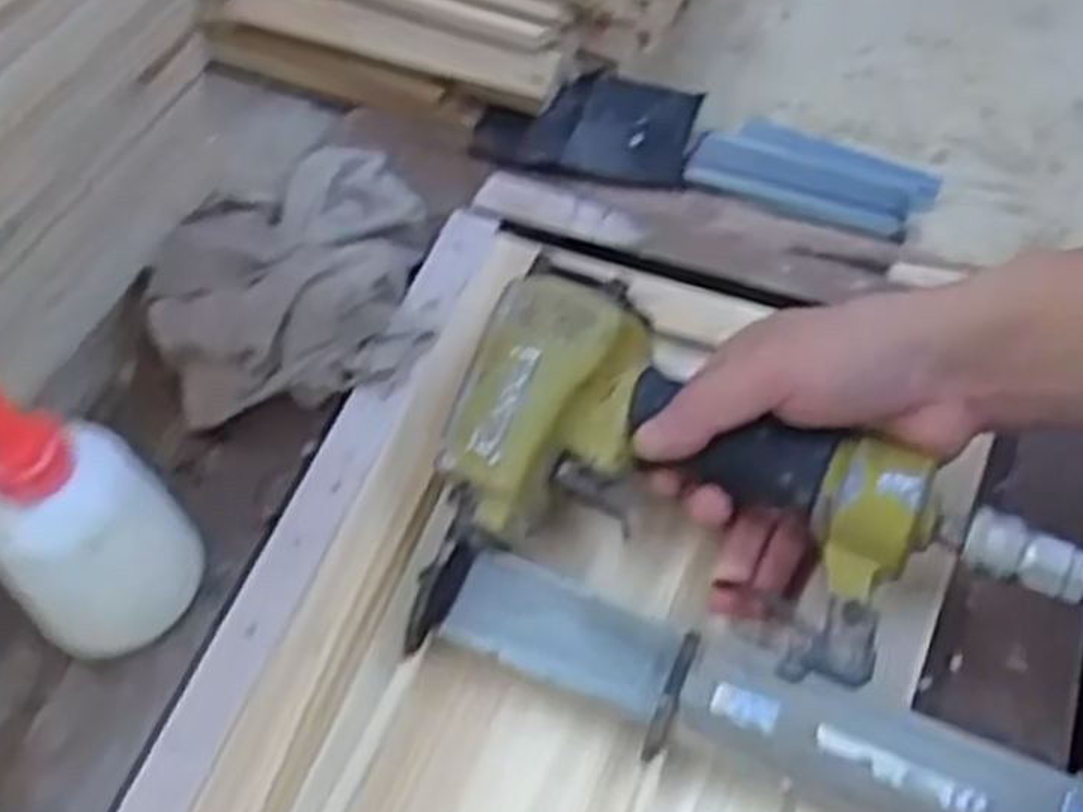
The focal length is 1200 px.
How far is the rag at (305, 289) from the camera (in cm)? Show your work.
Edges: (154, 345), (431, 229)
Actual span ≈ 14.7 cm
Span in the image = √((431 - 154)² + (345 - 229)²) = 300 px
Distance = focal length × actual span / span in the image = 1200 × 14.7 / 300 = 58.8 cm
